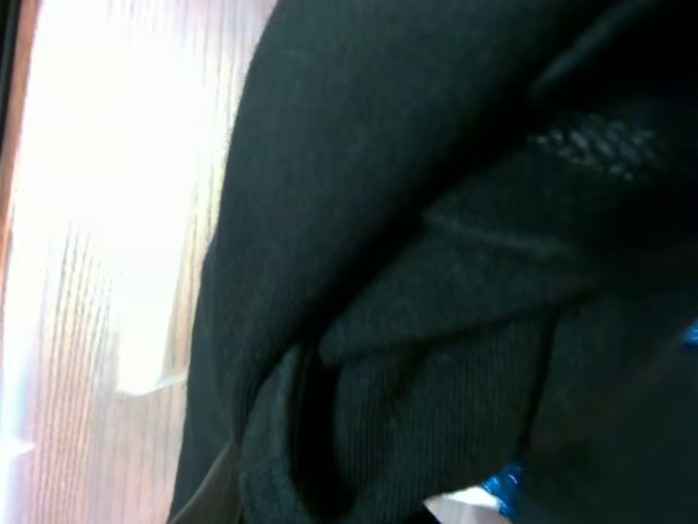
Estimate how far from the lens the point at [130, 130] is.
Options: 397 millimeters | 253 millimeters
253 millimeters
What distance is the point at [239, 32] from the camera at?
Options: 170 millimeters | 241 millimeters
241 millimeters
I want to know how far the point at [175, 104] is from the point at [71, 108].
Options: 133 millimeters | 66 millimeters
66 millimeters
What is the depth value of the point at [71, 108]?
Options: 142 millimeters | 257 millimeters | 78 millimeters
257 millimeters
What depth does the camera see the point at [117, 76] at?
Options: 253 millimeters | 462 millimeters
253 millimeters
